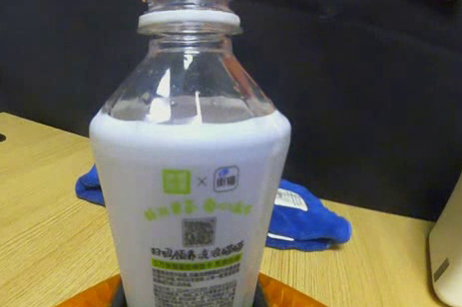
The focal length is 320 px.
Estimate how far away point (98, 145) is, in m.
0.08
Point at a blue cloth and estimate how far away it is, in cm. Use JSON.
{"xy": [309, 229], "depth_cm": 35.0}
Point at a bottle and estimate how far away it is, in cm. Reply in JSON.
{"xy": [190, 132], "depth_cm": 7.5}
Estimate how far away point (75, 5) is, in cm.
50.9
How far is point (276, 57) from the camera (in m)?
0.41
